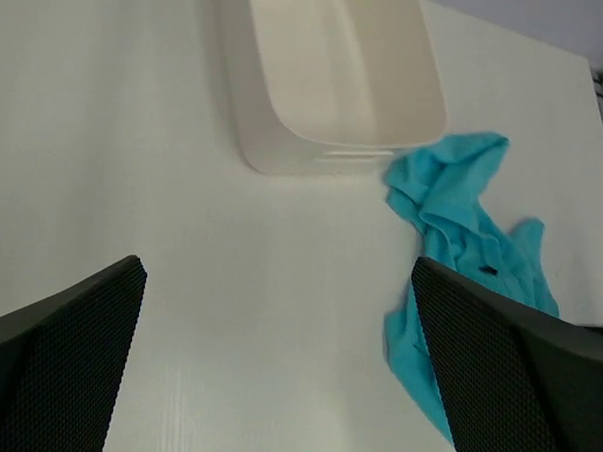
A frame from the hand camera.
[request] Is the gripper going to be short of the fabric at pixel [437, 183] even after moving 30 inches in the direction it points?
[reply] No
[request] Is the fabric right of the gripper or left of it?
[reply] Pretty sure it's right.
